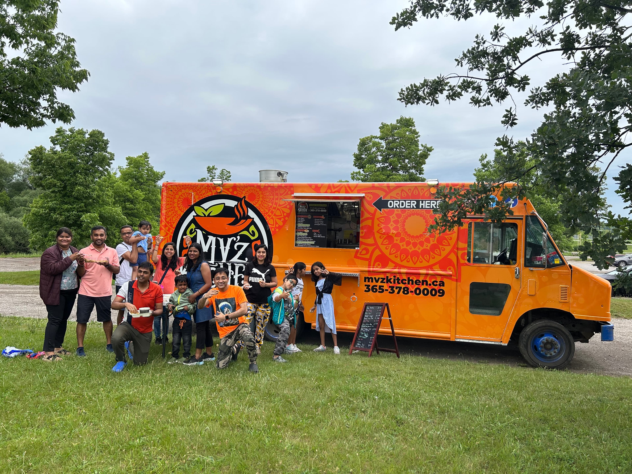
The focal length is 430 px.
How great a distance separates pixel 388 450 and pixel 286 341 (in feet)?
10.5

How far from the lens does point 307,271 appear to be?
790 centimetres

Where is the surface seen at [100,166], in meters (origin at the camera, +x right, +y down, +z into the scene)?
(-9.53, -3.11, 18.83)

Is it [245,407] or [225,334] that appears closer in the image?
[245,407]

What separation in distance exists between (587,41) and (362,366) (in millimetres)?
5039

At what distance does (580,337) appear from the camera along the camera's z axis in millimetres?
7293

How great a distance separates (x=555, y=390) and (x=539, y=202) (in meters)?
12.7

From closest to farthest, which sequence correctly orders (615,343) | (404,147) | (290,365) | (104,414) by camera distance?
(104,414)
(290,365)
(615,343)
(404,147)

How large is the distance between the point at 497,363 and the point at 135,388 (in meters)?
5.82

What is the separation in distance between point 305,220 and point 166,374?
12.3ft

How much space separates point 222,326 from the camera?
19.6ft

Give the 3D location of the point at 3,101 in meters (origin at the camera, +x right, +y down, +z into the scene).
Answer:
(-7.14, -3.11, 9.72)

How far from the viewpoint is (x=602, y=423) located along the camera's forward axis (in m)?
4.33

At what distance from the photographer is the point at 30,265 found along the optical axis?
2919cm

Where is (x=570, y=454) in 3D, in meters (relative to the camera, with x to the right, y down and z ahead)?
(2.23, 1.90, 3.72)

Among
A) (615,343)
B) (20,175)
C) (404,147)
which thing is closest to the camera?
(615,343)

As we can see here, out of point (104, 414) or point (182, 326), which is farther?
point (182, 326)

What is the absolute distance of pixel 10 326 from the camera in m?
8.70

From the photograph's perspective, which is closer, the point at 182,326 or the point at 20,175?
the point at 182,326

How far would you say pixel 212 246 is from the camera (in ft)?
27.5

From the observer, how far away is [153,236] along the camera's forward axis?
895 centimetres

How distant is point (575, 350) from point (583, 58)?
6.38m

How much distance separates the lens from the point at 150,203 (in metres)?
27.7
